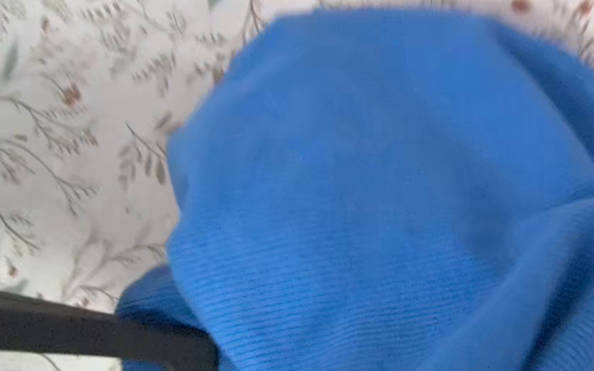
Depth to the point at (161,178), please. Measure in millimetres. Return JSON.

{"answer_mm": 292}

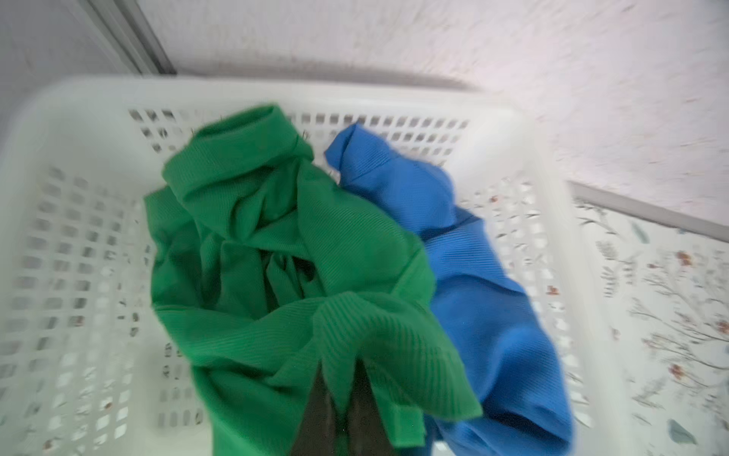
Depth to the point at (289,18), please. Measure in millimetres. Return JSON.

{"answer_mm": 228}

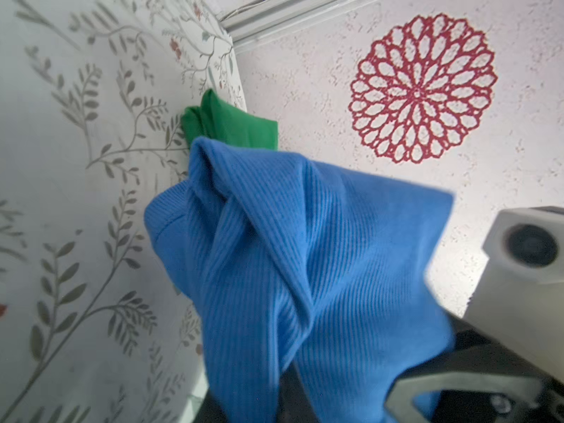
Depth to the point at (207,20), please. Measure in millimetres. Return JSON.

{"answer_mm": 261}

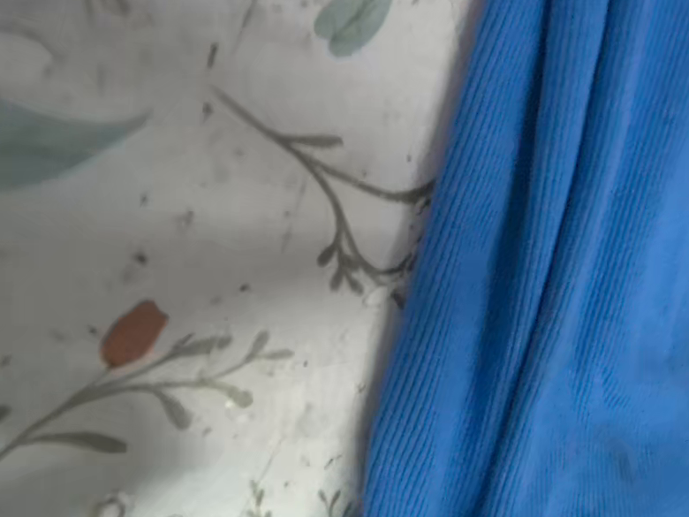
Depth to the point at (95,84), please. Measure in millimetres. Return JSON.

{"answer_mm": 97}

